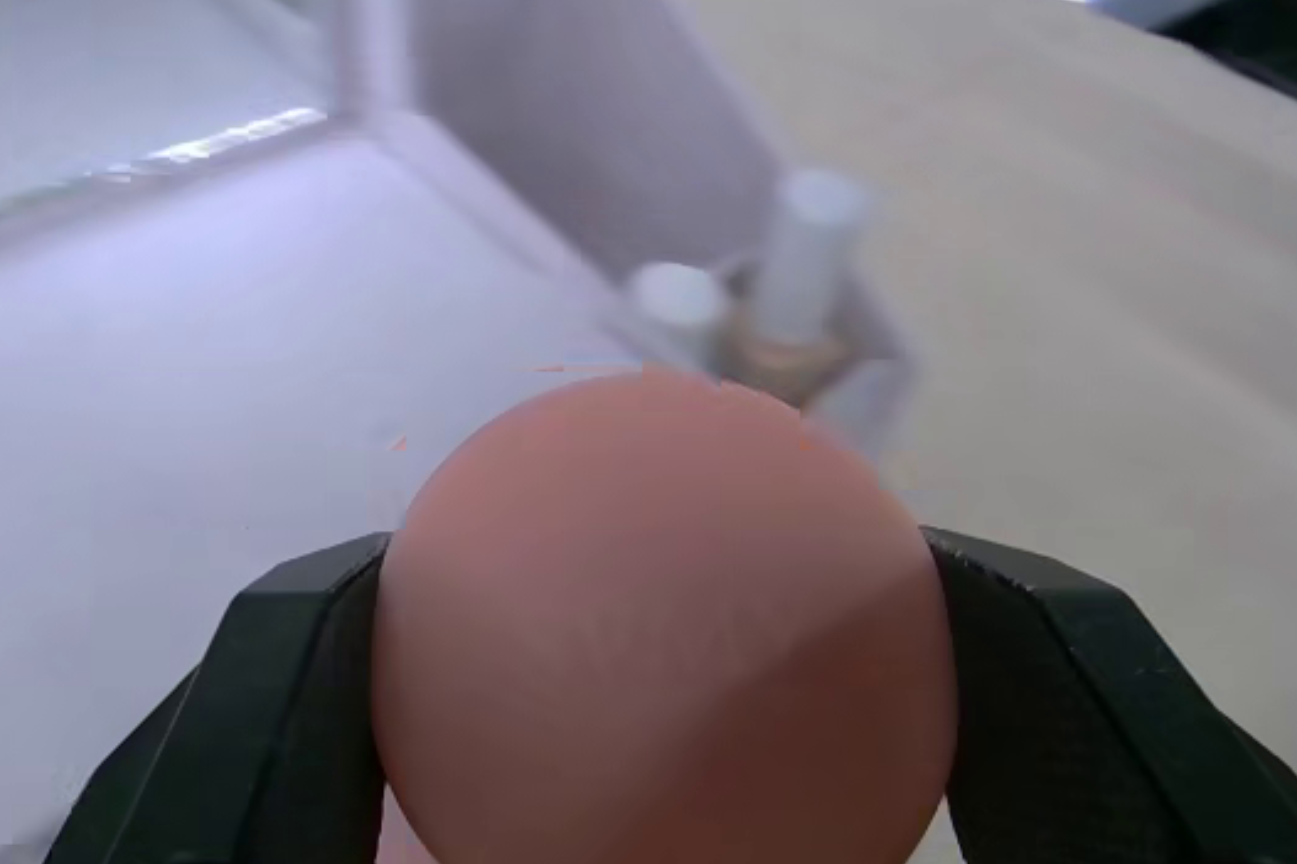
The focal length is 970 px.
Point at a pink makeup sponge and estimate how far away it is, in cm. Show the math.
Pixel: (665, 697)
Edges: (375, 672), (951, 672)
Size in the image = 951 - 375 = 576 px
True size ~ 5.0 cm
Depth = focal length * true size / size in the image = 970 * 5.0 / 576 = 8.4 cm
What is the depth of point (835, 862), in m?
0.08
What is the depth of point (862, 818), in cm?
7.9
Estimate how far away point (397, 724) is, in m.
0.08
